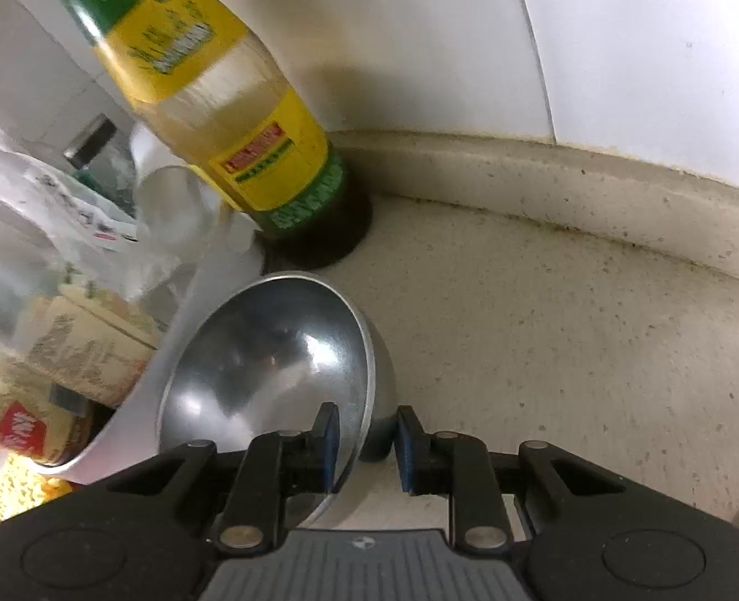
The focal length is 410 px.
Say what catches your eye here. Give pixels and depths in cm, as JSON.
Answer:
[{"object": "yellow-labelled bottle", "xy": [226, 99], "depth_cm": 15.7}, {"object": "speckled counter", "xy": [554, 332], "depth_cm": 16.8}]

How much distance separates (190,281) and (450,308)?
0.133 meters

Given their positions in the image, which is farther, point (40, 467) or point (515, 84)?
point (40, 467)

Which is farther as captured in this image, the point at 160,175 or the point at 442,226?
the point at 160,175

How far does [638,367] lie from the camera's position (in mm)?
143

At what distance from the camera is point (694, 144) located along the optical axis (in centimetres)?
11.8

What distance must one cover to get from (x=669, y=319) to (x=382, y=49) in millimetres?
178

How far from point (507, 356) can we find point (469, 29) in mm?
139

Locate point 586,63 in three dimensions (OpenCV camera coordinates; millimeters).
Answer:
(82, -90, 122)

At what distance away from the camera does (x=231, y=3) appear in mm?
179

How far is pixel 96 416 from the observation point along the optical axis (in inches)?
8.11

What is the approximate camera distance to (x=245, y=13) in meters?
0.182

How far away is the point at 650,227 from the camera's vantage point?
15.3cm

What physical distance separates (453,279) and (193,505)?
0.165 meters

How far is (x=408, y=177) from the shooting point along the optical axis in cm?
23.0

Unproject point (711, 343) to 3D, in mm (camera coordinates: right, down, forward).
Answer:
(145, 16, 130)

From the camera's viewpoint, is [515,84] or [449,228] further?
[449,228]

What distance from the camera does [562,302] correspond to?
0.567ft
